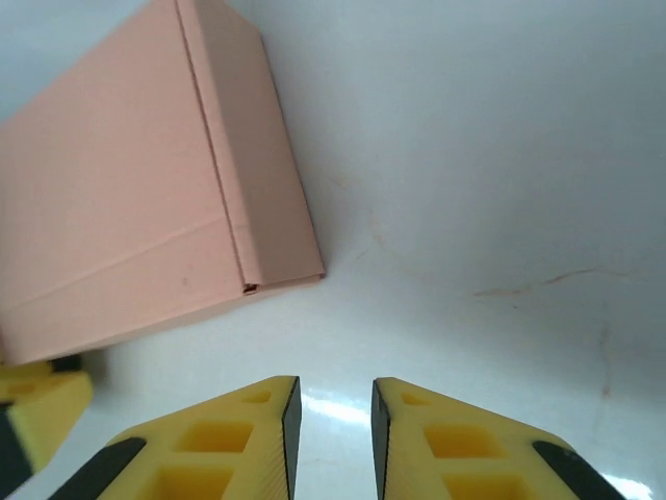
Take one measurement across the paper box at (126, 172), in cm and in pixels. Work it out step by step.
True span ≈ 9.8 cm
Edge pixels: (92, 49), (168, 320)
Apparent span = √((168 - 92)² + (320 - 49)²) = 281 px
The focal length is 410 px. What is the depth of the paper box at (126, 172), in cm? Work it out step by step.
Depth = focal length · true span / apparent span = 410 · 9.8 / 281 = 14.3 cm
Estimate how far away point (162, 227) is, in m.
0.13
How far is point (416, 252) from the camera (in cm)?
13.8
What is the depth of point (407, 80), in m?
0.14
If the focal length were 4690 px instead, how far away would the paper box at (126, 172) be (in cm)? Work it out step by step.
Depth = focal length · true span / apparent span = 4690 · 9.8 / 281 = 163.6 cm
